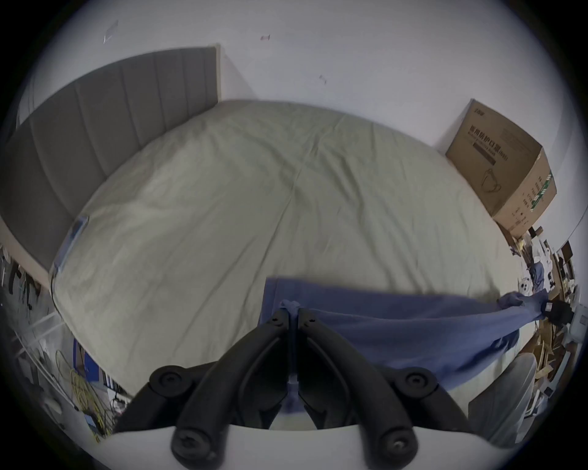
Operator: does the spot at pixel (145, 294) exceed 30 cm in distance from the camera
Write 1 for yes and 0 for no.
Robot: 0
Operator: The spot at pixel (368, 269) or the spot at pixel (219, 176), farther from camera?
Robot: the spot at pixel (219, 176)
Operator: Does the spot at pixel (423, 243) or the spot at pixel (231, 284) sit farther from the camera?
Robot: the spot at pixel (423, 243)
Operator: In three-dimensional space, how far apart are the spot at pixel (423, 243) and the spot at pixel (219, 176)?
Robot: about 41.5 cm
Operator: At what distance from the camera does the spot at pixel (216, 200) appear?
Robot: about 27.2 cm
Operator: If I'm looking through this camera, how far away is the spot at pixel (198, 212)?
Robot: about 25.3 cm
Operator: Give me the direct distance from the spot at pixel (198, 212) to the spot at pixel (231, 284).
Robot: about 13.7 cm
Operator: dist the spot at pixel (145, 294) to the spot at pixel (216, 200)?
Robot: about 18.6 cm
